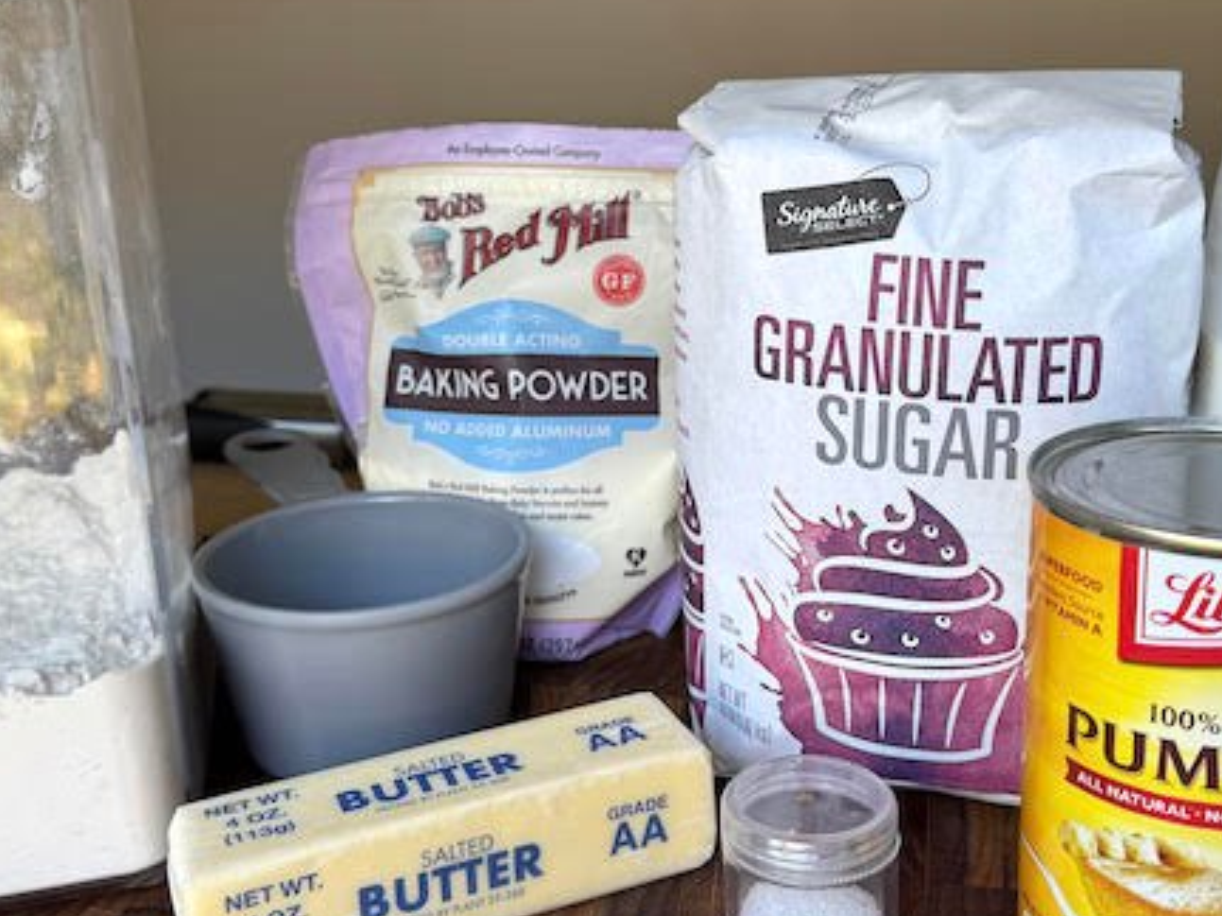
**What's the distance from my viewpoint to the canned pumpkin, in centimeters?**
~35.8 centimeters.

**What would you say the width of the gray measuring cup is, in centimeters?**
~7.0 centimeters.

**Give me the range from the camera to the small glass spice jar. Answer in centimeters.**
~41.8 centimeters.

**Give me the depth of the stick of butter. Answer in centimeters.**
~41.4 centimeters.

